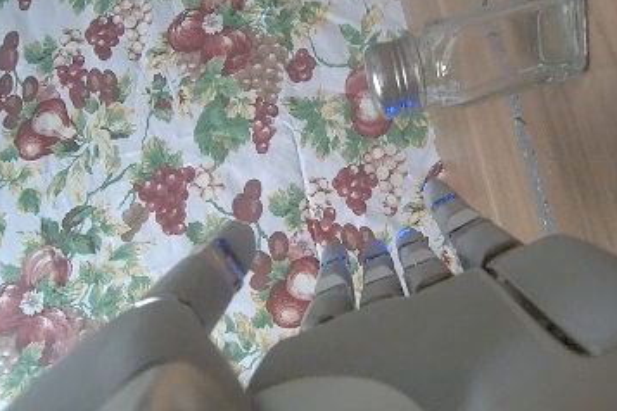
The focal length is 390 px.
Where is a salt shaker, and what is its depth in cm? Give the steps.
Location: (503, 49)
Edges: (371, 87), (585, 25)
Apparent size = sqrt((585 - 371)**2 + (87 - 25)**2) = 223 px
Real size ~ 10.1 cm
Depth = focal length * real size / apparent size = 390 * 10.1 / 223 = 17.7 cm
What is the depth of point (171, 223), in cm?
52.2
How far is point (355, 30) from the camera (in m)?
0.556
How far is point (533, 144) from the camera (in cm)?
25.3
